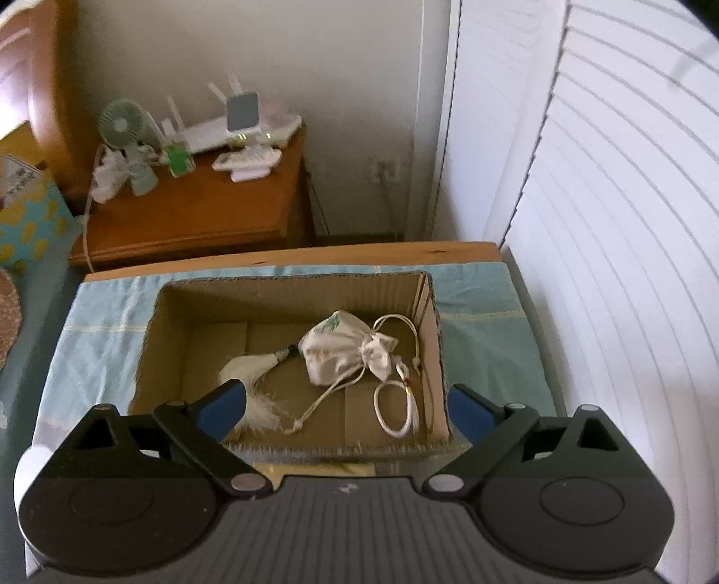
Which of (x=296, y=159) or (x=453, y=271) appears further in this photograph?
(x=296, y=159)

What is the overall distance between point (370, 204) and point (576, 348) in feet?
2.659

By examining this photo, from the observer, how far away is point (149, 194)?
57.4cm

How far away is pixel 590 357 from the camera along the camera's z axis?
0.756 feet

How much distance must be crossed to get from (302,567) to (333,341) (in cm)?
22.5

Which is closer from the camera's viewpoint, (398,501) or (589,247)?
(398,501)

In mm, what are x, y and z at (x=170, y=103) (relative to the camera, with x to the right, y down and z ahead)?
(-446, -504, 619)

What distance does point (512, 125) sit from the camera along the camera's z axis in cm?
37.5

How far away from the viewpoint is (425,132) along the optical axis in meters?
0.748

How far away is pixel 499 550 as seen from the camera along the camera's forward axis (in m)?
0.038

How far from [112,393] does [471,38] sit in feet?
2.510

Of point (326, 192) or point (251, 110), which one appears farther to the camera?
point (326, 192)

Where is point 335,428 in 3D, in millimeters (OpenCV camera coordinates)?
(-12, 95, 253)

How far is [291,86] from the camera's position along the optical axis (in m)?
0.652

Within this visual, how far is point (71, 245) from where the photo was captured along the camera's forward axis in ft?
1.770

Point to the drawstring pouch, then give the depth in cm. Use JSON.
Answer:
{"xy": [343, 353], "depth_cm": 25.8}

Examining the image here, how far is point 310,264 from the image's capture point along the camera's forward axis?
0.358m

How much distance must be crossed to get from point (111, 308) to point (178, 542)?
41.0 cm

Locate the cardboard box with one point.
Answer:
(287,443)
